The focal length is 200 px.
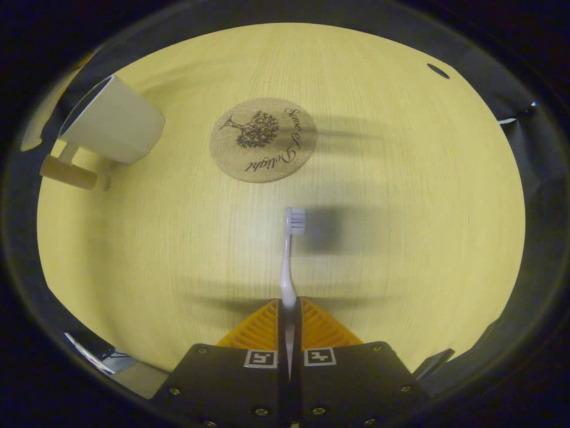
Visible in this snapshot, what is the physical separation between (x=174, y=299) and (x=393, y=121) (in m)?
0.265

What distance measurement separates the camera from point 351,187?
138mm

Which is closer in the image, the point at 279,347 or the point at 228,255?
the point at 279,347

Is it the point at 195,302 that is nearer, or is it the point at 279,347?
the point at 279,347

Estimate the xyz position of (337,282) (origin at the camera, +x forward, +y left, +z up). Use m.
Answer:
(0.132, -0.039, -0.056)

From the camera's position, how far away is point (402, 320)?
0.418 ft

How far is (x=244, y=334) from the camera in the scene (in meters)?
0.084

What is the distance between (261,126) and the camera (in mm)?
141

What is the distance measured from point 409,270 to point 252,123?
18.5cm

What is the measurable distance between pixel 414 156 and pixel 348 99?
82mm

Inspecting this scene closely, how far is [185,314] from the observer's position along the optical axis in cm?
13.1

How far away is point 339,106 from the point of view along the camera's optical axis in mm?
145

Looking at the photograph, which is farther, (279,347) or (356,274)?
(356,274)

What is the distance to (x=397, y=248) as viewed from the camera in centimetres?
13.3

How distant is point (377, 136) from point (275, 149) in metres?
0.087

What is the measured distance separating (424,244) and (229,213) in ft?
0.527

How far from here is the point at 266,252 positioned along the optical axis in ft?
0.444

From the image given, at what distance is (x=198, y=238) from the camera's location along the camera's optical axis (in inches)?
5.37

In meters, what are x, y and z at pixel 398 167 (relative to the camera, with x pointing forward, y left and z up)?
(0.139, -0.093, 0.046)

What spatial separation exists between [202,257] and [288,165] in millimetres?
100

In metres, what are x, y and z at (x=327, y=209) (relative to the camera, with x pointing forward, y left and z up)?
(0.137, -0.030, 0.004)
